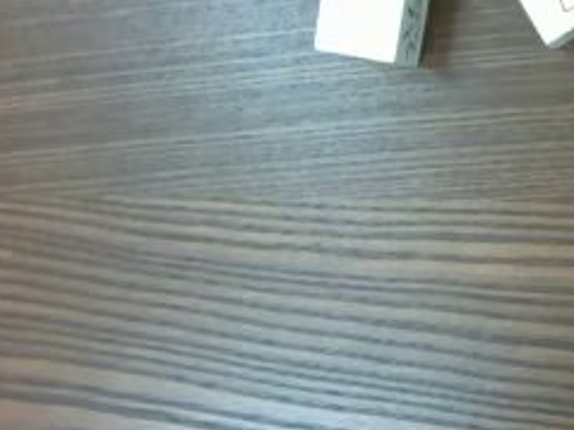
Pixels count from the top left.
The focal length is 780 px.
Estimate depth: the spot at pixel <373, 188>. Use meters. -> Depth: 0.296 meters.
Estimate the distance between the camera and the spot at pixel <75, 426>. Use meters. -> 0.371 meters from the camera.
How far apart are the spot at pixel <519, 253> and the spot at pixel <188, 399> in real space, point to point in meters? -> Looks like 0.156 meters.
